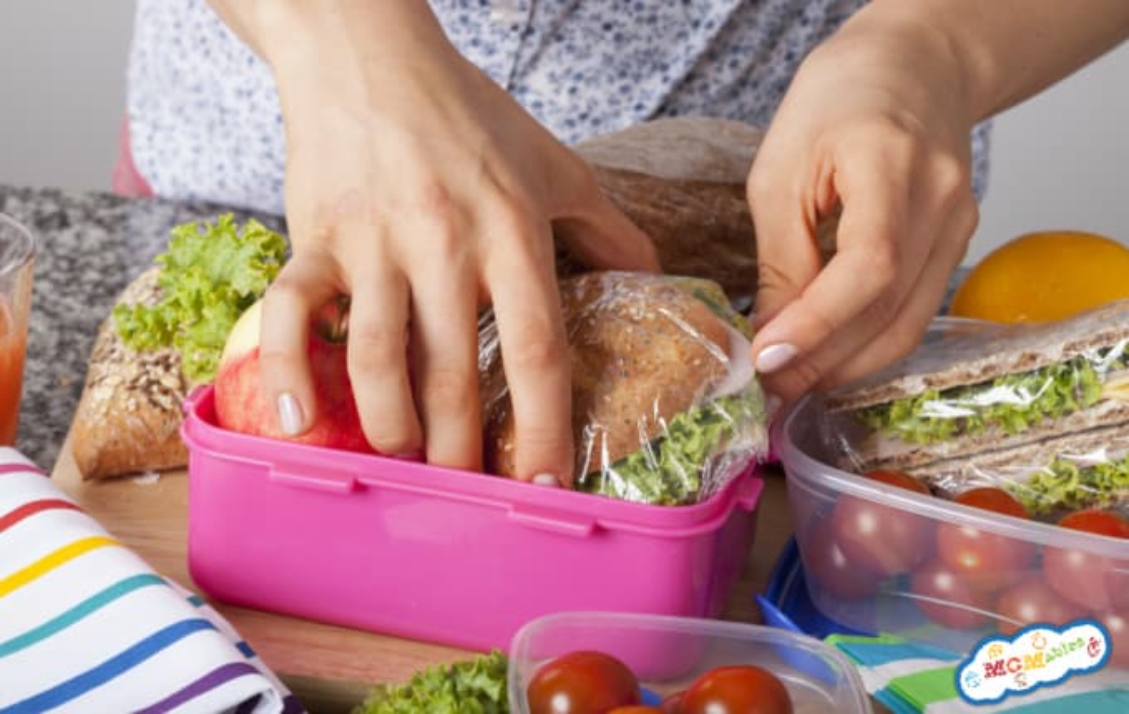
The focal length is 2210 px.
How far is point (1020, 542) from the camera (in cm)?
77.5
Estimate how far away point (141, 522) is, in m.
0.885
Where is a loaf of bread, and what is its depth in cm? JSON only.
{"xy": [689, 196], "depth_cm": 96.9}
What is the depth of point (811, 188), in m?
0.842
